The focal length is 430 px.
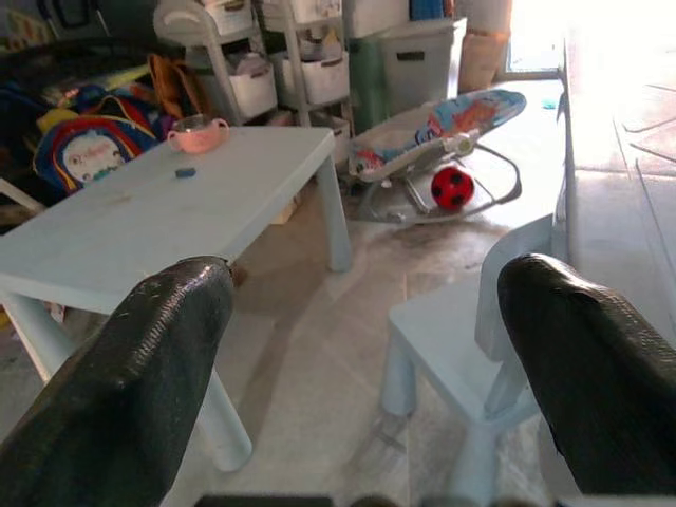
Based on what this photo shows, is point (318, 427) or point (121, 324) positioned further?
point (318, 427)

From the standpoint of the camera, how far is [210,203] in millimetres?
891

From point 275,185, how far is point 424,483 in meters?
0.67

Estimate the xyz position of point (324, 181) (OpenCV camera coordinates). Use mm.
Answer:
(-44, -195, 1178)

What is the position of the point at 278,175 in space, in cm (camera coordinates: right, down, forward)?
(-13.9, -17.1, 95.8)

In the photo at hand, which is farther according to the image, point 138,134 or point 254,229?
point 138,134

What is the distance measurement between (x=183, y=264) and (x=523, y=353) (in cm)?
7.5

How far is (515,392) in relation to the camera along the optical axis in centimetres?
58.4

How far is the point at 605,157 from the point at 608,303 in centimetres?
23.1

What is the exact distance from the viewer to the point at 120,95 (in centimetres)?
131.9

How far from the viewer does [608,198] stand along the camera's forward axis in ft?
0.72

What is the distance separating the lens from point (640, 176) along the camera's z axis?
0.778 ft

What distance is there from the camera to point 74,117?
4.008ft

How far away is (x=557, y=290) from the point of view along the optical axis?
0.259 ft

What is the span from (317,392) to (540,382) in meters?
0.98

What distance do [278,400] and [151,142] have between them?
851 millimetres

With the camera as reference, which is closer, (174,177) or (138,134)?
(174,177)

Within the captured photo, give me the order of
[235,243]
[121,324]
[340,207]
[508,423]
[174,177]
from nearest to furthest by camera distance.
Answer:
[121,324]
[508,423]
[235,243]
[174,177]
[340,207]

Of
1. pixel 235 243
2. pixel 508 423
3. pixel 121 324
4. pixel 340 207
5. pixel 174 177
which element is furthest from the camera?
pixel 340 207

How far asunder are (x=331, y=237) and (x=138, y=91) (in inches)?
29.94

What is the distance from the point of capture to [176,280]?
0.262 ft

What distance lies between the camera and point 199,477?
2.896 feet

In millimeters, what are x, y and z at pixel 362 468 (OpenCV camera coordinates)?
(44, 435, 864)
